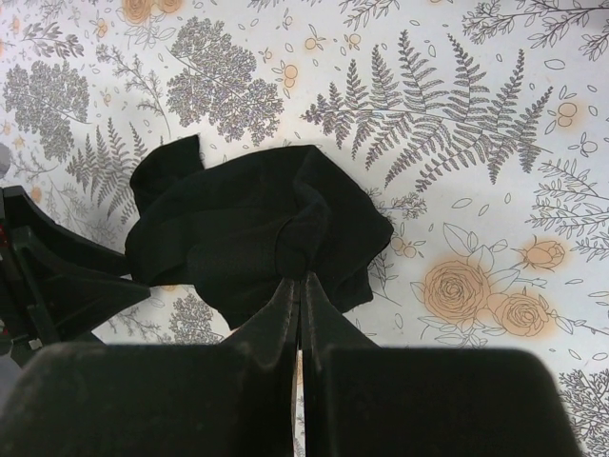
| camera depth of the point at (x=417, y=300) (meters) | 0.255 |
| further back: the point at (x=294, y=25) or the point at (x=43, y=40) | point at (x=43, y=40) |
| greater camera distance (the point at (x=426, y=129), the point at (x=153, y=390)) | point at (x=426, y=129) |
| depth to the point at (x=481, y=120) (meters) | 0.229 |
